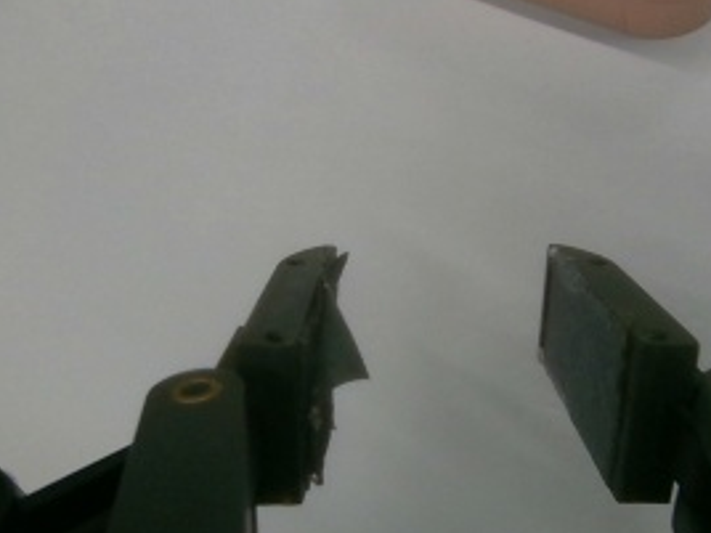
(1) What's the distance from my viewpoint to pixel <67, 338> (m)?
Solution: 0.180 m.
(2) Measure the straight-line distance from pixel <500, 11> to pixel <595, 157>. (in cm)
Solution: 6.7 cm.
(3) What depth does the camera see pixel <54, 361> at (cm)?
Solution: 17.8 cm.
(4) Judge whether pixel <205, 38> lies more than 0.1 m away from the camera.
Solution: Yep.
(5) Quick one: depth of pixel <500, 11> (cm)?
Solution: 19.6 cm.
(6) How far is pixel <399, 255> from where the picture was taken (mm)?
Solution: 168 mm.
